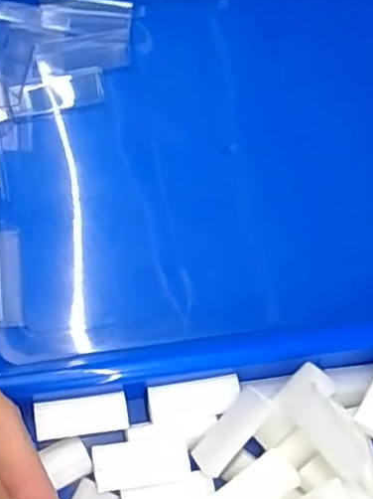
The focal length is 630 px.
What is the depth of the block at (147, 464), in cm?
30.2
